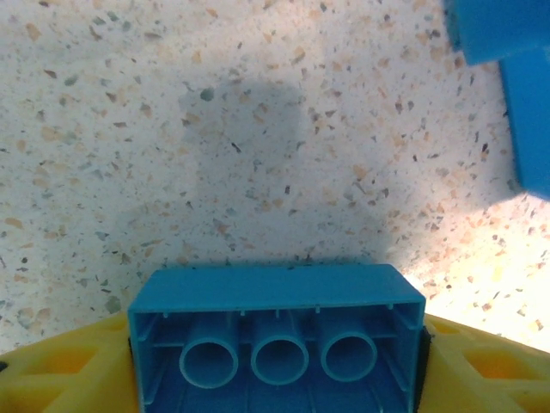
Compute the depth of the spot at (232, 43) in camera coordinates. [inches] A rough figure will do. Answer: About 3 in.
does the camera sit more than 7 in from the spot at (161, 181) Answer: No.
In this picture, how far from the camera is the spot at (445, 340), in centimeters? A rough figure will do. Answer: About 7 cm.
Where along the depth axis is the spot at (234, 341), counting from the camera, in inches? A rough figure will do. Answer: About 3 in.
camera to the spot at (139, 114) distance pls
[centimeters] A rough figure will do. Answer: About 8 cm.
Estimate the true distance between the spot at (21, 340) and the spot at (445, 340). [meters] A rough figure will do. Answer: About 0.11 m.
